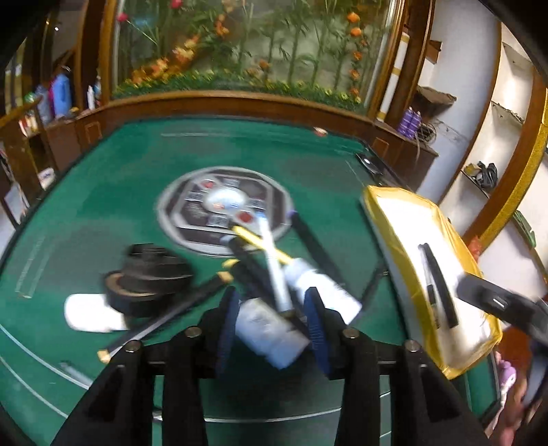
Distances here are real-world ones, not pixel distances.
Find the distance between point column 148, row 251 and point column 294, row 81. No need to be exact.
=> Straight line: 131cm.
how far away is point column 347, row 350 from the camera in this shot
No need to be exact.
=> It's roughly 7cm from the lens.
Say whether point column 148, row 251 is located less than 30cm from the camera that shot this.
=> yep
